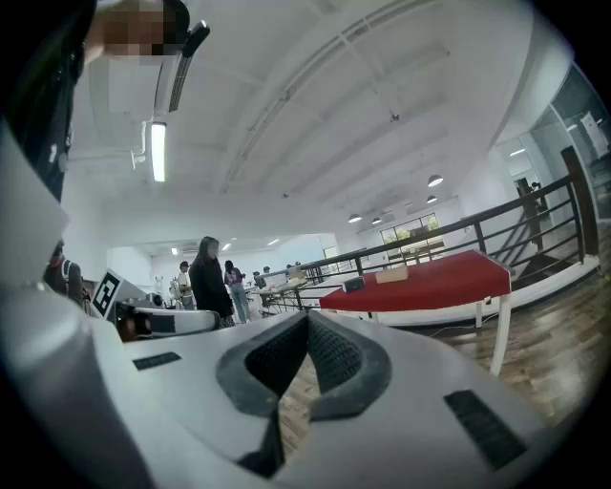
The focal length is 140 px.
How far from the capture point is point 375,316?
157.9cm

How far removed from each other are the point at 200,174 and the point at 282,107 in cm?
244.2

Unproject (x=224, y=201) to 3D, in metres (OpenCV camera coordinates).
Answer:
(-2.403, -1.147, 3.888)

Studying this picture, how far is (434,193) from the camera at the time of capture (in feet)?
17.033

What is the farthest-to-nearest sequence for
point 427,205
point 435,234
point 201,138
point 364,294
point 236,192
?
point 427,205
point 236,192
point 201,138
point 435,234
point 364,294

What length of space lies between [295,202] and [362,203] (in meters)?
3.527

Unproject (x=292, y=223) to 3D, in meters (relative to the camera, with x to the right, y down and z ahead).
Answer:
(-0.491, -0.632, 5.448)

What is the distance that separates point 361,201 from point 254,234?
5.295 metres

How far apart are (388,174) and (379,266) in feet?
16.488

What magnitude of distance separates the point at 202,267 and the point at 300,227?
449.0 cm

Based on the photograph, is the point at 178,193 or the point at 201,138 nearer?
the point at 201,138

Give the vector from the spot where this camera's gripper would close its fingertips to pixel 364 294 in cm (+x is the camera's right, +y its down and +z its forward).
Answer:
(41.9, 33.4, 82.4)

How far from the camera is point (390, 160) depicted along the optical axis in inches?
167.16

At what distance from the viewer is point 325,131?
2901 millimetres

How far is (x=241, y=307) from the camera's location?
3143 mm

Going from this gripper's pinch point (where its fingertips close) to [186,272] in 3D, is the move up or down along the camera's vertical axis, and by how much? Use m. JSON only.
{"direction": "down", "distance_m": 0.792}

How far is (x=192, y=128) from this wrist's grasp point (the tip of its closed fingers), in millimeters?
3278

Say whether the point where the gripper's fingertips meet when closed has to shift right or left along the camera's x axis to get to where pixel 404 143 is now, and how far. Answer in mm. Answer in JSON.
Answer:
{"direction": "right", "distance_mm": 3062}

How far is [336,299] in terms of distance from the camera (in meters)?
1.029

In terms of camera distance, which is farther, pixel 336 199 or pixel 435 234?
pixel 336 199

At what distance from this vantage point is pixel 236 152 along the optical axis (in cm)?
259.6

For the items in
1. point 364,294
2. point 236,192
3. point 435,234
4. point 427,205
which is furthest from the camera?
point 427,205

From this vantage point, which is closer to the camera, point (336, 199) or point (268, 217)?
point (268, 217)

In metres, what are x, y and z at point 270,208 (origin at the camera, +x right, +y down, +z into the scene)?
(-1.214, -1.077, 4.878)

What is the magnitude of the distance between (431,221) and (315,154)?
6164 mm

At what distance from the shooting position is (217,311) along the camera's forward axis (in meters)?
1.324

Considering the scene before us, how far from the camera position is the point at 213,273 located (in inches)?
56.76
